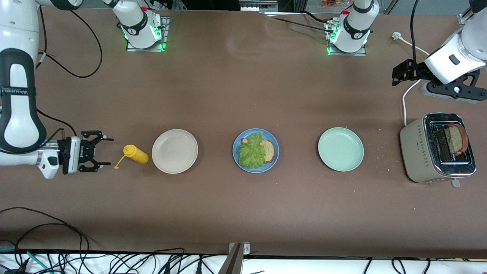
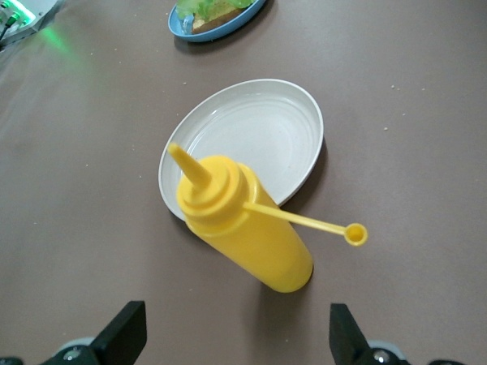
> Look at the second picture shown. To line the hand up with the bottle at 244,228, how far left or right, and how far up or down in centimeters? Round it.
right: 0; up: 4
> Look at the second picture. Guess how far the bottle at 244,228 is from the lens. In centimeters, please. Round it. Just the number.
17
